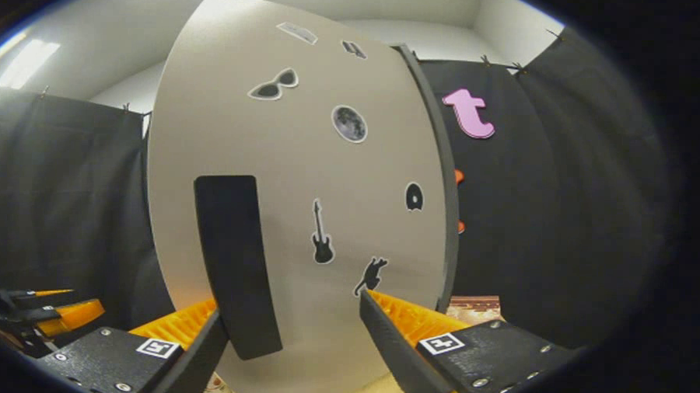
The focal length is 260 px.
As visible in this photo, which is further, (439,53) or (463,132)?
(439,53)

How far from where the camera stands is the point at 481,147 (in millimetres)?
942

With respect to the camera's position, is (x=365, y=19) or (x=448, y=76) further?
(x=365, y=19)

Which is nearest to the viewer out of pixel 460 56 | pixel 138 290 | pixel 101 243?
pixel 101 243

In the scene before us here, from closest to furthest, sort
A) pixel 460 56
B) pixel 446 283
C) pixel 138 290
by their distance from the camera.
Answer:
pixel 446 283
pixel 138 290
pixel 460 56

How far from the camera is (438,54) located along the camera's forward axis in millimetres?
1680

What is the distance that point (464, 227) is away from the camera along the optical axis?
947mm

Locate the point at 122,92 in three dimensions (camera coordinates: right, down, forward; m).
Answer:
(-2.543, -1.467, 1.710)

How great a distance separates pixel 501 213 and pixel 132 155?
192.6 centimetres

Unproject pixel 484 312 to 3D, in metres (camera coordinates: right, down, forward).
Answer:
(0.444, 0.392, 0.610)

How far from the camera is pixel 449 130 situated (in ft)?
3.173

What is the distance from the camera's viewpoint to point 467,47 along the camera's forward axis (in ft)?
5.488

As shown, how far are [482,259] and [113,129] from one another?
1.968 meters

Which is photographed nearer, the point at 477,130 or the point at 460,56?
the point at 477,130

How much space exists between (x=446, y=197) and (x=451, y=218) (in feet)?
0.127

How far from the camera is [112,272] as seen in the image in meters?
0.700

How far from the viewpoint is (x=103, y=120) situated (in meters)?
0.716

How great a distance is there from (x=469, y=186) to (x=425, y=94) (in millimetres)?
690

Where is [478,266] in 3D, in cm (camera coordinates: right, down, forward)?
(57.4, 32.8, 93.0)

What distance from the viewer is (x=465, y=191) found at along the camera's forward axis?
3.113 feet

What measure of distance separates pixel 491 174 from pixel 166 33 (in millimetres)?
2880

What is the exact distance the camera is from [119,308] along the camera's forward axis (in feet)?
2.263

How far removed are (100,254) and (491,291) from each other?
6.006 ft
